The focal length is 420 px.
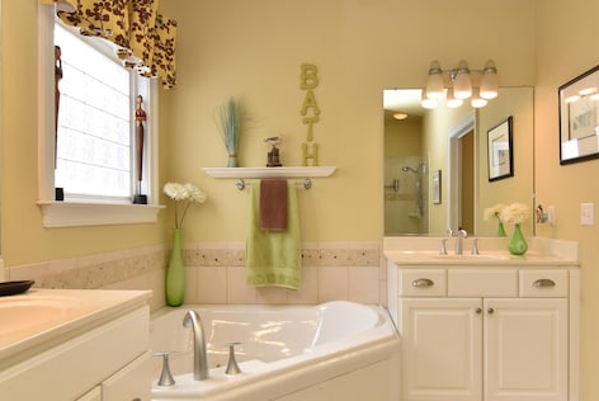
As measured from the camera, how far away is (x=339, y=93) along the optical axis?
9.18 ft

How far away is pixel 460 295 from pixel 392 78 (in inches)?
57.5

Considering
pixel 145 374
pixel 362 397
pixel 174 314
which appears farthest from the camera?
pixel 174 314

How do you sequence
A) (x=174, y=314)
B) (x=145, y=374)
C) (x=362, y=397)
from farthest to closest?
(x=174, y=314)
(x=362, y=397)
(x=145, y=374)

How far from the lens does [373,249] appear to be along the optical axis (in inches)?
109

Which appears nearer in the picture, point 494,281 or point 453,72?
point 494,281

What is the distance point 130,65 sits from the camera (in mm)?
2248

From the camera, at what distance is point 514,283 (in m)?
2.14

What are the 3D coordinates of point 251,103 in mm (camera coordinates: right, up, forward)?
(-310, 638, 2829)

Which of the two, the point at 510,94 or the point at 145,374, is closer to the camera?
the point at 145,374

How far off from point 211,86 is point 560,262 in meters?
2.32

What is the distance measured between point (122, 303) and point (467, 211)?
2.21m

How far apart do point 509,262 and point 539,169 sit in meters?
0.78

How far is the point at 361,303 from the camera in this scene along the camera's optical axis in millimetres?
2757

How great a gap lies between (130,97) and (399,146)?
5.49ft

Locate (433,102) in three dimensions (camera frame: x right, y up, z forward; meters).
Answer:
(0.87, 0.63, 2.73)

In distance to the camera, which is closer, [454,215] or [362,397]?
[362,397]

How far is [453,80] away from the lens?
105 inches

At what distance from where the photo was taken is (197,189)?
2.74 metres

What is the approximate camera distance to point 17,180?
1581mm

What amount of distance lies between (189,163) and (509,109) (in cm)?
213

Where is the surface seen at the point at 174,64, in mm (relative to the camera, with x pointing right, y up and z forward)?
(-761, 832, 2653)

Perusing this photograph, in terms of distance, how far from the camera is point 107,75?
90.3 inches
